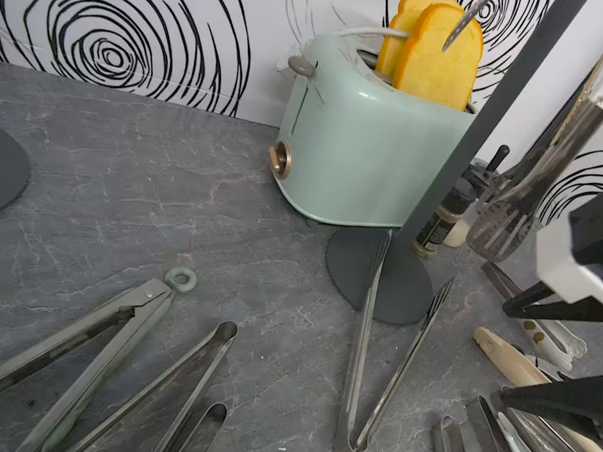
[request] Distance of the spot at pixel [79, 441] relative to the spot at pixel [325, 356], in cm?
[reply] 17.7 centimetres
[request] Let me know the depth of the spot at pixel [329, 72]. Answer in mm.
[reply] 380 millimetres
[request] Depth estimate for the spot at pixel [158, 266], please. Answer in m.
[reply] 0.367 metres
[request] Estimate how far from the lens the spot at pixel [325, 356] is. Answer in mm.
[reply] 351 millimetres
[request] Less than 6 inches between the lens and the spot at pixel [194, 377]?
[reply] Nope
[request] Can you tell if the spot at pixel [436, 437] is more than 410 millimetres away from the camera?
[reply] Nope
